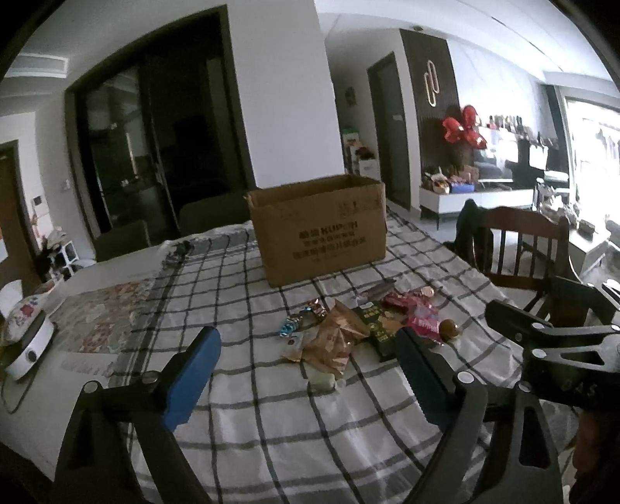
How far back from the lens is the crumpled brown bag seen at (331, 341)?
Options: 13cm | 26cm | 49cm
26cm
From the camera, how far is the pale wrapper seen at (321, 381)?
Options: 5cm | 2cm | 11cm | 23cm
23cm
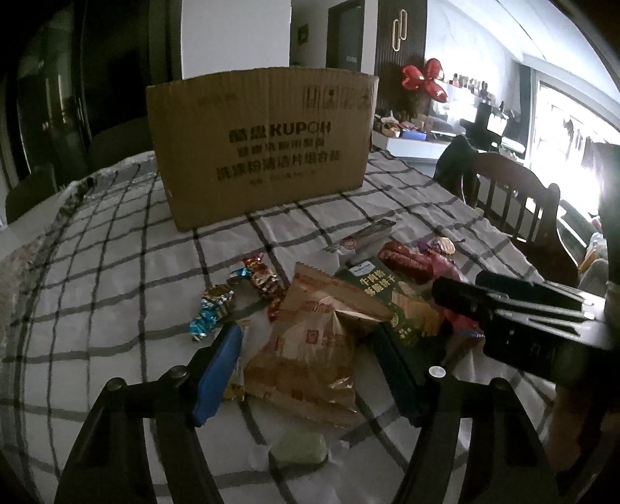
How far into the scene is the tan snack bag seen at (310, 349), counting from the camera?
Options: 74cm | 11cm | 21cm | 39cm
11cm
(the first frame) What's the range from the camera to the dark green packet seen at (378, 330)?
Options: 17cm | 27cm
27cm
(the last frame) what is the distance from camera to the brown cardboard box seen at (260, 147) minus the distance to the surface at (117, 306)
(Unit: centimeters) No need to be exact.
5cm
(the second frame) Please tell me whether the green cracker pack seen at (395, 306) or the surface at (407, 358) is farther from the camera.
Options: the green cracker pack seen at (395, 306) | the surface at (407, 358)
the green cracker pack seen at (395, 306)
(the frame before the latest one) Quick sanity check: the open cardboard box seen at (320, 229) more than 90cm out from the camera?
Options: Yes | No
No
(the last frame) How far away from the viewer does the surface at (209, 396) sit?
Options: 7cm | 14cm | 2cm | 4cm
7cm
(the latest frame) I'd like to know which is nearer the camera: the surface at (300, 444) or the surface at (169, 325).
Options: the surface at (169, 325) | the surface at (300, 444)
the surface at (300, 444)
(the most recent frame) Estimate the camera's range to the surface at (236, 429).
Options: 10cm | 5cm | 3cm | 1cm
10cm
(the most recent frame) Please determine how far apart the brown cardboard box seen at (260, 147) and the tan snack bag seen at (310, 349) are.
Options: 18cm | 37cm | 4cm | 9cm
18cm
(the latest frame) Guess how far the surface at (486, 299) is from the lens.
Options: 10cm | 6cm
10cm
